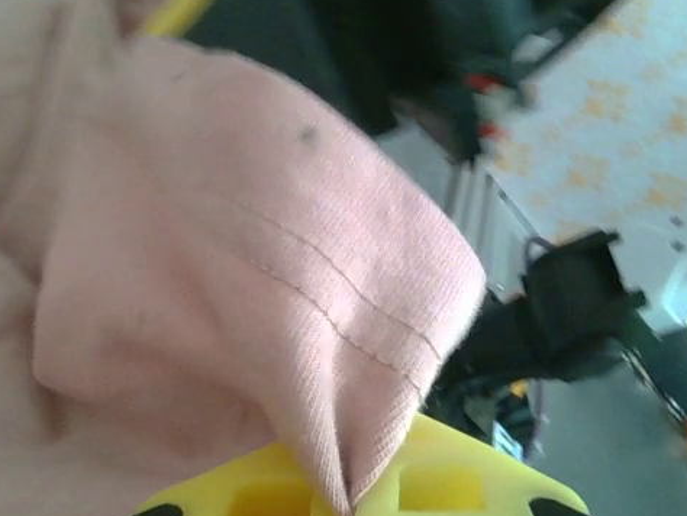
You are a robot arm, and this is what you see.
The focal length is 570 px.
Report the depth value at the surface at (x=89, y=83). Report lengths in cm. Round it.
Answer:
Approximately 20 cm.
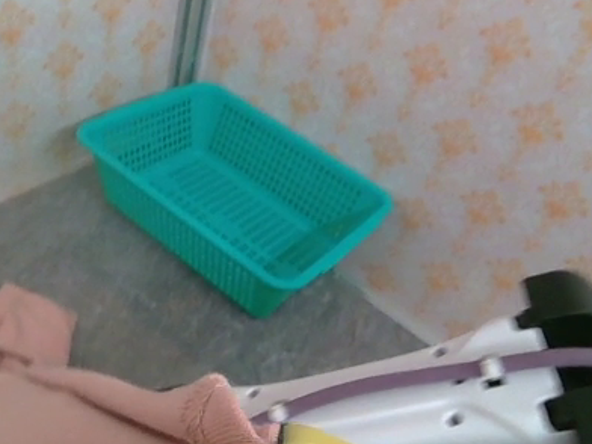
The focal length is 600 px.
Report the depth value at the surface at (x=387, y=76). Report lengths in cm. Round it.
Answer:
Approximately 74 cm.
